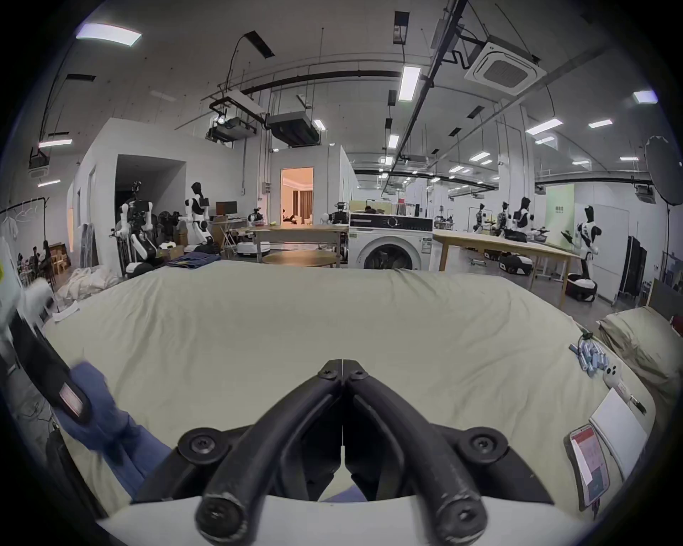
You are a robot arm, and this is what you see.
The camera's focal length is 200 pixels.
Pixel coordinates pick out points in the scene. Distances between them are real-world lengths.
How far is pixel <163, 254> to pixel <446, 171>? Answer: Approximately 950 cm.
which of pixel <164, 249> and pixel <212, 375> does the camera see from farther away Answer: Pixel <164, 249>.
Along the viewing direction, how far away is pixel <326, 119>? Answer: Approximately 696 cm.
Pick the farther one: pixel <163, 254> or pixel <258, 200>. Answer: Pixel <258, 200>.
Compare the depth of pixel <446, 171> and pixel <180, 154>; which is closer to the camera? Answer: Pixel <180, 154>.
